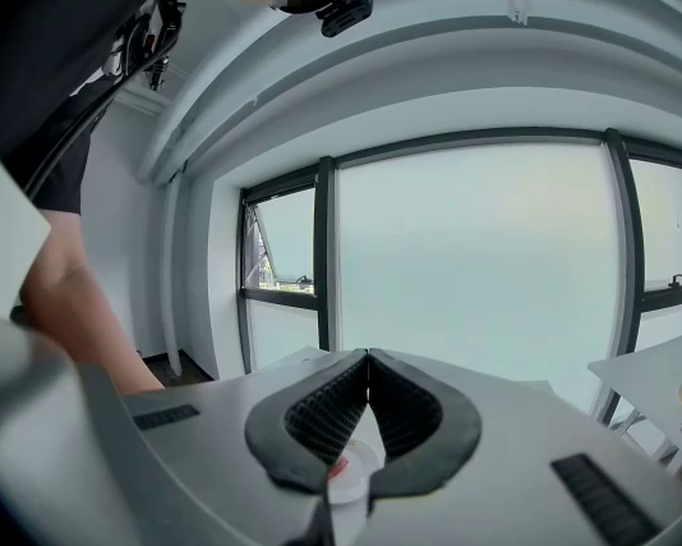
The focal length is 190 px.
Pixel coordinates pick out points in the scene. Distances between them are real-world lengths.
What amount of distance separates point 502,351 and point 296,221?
1.51 metres

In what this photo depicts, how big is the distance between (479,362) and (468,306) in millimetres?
307

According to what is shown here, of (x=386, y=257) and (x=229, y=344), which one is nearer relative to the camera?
(x=386, y=257)

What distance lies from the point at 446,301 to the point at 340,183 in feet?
2.96

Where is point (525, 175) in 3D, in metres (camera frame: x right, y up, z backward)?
(0.859, 0.440, -0.594)

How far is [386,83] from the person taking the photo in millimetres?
575

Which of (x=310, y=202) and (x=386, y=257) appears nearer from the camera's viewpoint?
(x=386, y=257)

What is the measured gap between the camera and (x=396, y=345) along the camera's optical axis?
1.01 m

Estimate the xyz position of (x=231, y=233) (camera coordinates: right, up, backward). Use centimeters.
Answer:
(-91.7, 31.2, -150.6)

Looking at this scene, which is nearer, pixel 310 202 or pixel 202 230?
pixel 310 202

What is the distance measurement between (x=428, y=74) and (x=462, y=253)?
2.638ft

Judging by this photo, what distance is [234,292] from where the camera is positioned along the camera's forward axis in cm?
156.3

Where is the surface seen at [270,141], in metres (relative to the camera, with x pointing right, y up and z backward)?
(-0.428, 0.741, -0.943)

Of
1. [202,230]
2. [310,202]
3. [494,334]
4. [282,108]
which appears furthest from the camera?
[202,230]

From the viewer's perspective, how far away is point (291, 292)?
4.107 ft

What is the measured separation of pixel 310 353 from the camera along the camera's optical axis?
2.483 feet

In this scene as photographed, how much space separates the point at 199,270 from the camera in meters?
1.47

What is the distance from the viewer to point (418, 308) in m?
0.93

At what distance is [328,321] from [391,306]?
36.9 cm

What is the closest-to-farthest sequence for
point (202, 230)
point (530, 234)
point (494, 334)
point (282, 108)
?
point (530, 234)
point (494, 334)
point (282, 108)
point (202, 230)

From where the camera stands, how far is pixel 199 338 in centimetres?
160.2

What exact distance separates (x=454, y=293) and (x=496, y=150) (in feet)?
2.47

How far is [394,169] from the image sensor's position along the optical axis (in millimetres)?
930
